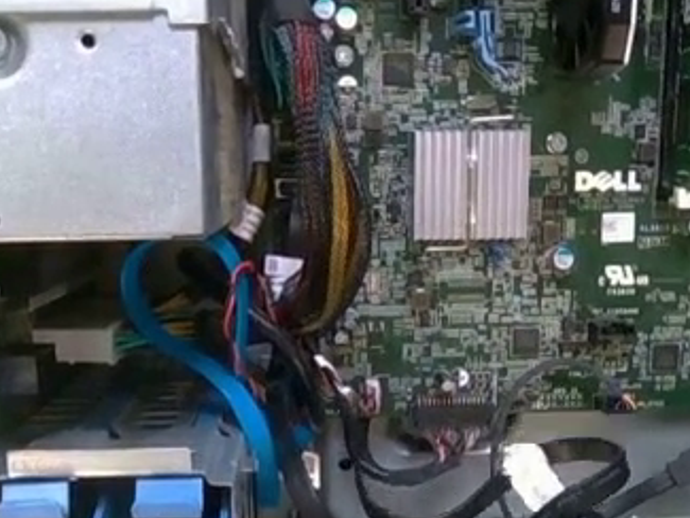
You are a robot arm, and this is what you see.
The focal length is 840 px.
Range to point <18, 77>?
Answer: Approx. 0.176 meters.
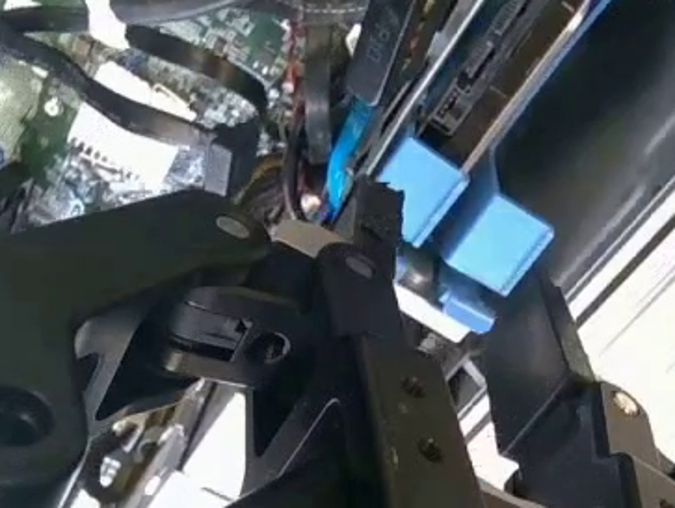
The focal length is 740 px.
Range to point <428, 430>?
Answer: Approx. 0.082 meters.
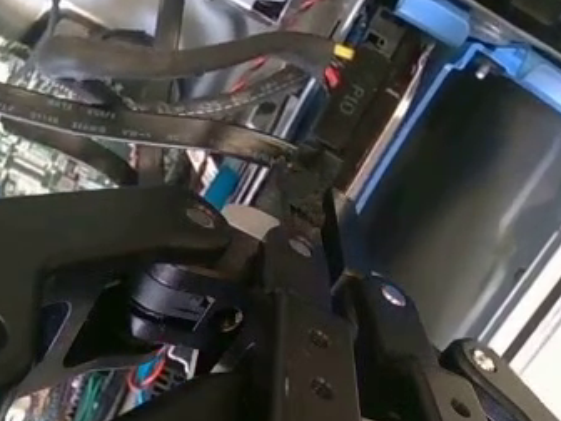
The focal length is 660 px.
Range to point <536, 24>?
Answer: Approx. 0.144 meters.
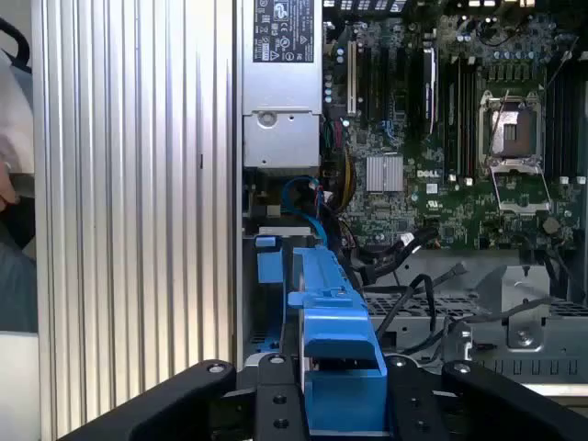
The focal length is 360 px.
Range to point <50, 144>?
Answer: Approx. 0.470 meters.
